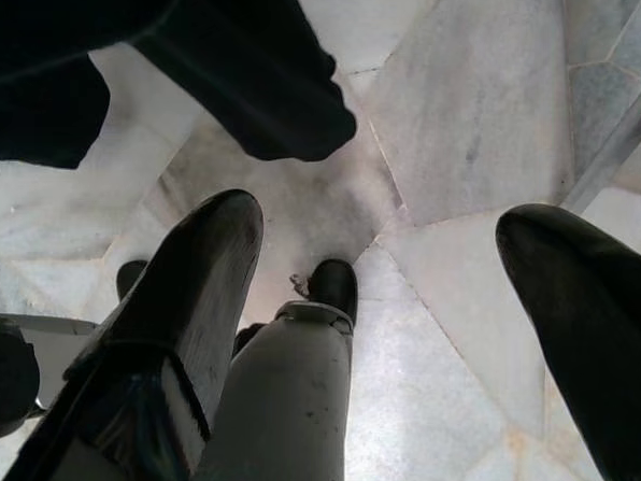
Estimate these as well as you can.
[request] Any idea how far the marble floor near [468, 117] is from the surface at [482, 228]?
[reply] Just about 15.8 cm.
[request] How far back from the lens is the marble floor near [468, 117]?
[reply] 60.9 cm.
[request] What's the distance from my viewpoint to the surface at [87, 256]?
[reply] It's about 67.1 cm away.
[request] What's the straight distance from the surface at [412, 214] over to the surface at [442, 51]?
[reply] The distance is about 23.6 cm.
